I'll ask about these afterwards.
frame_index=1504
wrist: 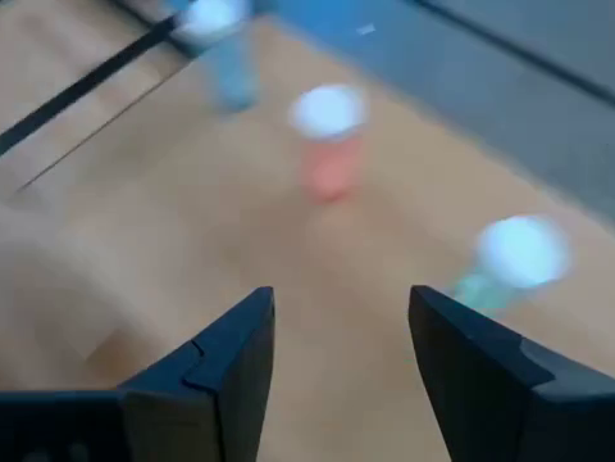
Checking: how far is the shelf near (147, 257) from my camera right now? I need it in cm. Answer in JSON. {"answer_cm": 21.6}
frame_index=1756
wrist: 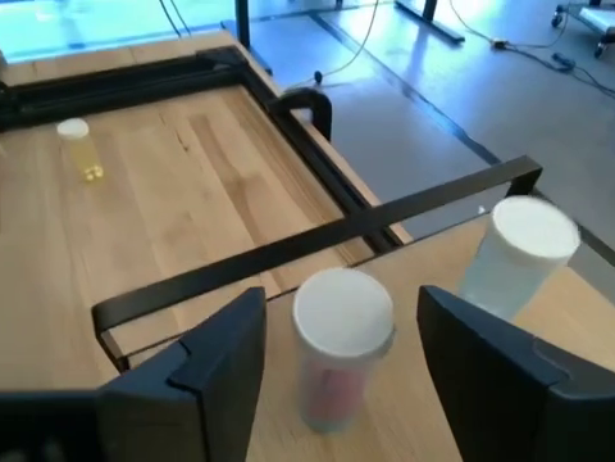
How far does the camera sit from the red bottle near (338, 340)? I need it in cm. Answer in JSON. {"answer_cm": 10.0}
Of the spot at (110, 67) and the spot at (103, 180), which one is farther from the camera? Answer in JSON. {"answer": "spot at (110, 67)"}
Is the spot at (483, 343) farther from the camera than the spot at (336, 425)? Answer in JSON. {"answer": false}
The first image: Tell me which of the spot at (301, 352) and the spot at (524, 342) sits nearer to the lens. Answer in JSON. {"answer": "spot at (524, 342)"}
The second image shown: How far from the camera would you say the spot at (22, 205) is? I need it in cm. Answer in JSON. {"answer_cm": 40.8}
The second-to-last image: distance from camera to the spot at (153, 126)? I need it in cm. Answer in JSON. {"answer_cm": 25.4}
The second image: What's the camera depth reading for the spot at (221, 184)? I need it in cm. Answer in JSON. {"answer_cm": 44.5}
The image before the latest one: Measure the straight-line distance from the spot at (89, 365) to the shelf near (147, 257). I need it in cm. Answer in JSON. {"answer_cm": 18.0}
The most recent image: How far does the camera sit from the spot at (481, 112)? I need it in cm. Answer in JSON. {"answer_cm": 219.3}
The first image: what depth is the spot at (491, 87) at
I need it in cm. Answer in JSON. {"answer_cm": 145.7}
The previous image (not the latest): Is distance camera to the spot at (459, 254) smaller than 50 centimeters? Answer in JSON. {"answer": true}
